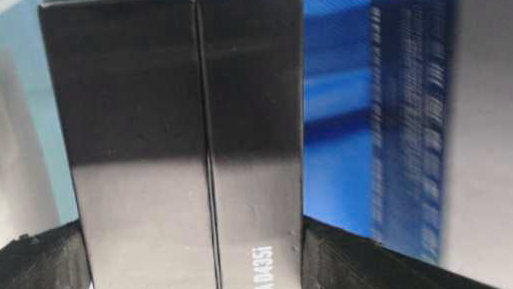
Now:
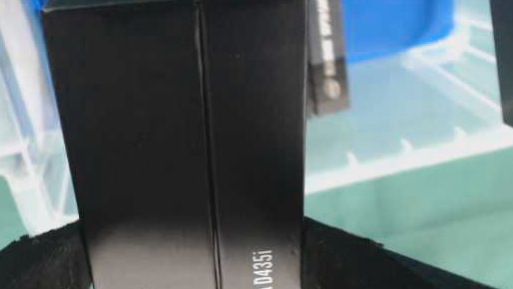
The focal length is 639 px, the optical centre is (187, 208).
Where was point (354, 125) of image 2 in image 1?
out of view
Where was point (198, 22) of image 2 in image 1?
moved
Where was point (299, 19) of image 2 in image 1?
moved
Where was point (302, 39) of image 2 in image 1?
moved
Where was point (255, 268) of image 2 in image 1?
moved
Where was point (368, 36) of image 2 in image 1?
out of view
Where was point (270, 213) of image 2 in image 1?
moved
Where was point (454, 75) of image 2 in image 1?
out of view
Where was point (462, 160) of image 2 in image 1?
out of view
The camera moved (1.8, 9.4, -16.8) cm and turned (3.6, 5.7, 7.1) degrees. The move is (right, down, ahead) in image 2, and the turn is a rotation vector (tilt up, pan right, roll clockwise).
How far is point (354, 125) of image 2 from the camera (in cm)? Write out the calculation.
Same point in image 1: out of view, so can't triangulate
Depth by eye ≈ 36.5 cm
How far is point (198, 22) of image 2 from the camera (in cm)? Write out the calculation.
Same point in image 1: it moved, so can't triangulate
Depth by eye ≈ 12.7 cm
